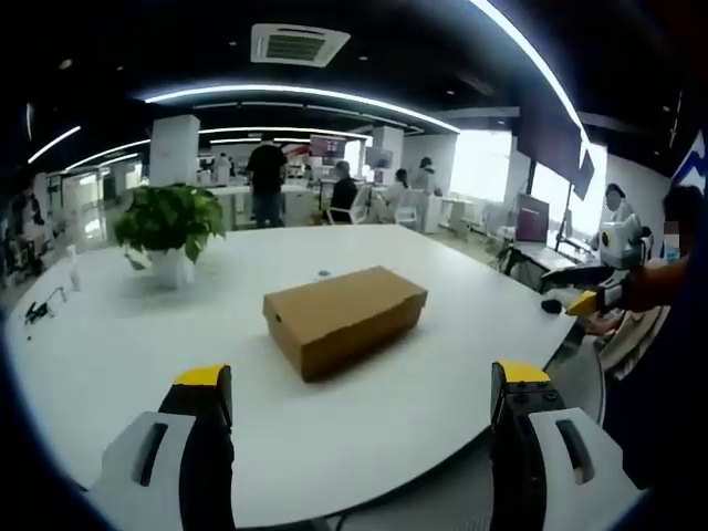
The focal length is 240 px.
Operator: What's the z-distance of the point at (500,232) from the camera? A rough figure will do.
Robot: I'd say 240 cm.
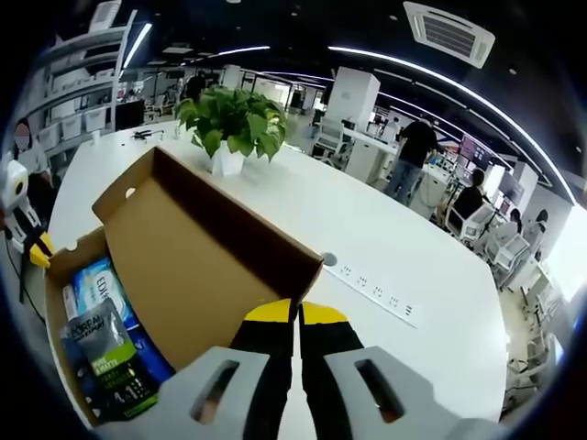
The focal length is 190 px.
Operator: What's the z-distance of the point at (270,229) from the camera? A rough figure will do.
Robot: I'd say 15 cm.
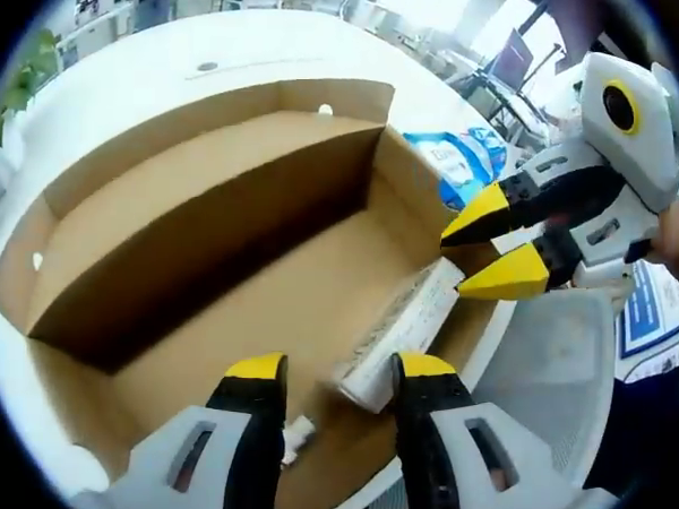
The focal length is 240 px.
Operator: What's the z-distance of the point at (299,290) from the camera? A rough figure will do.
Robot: I'd say 18 cm.
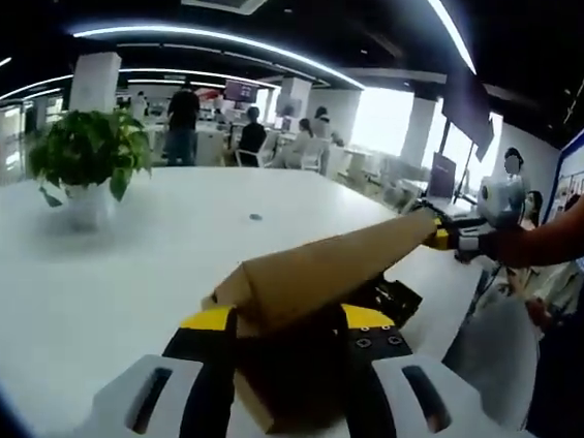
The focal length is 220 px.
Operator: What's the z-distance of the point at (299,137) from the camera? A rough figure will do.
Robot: I'd say 326 cm.
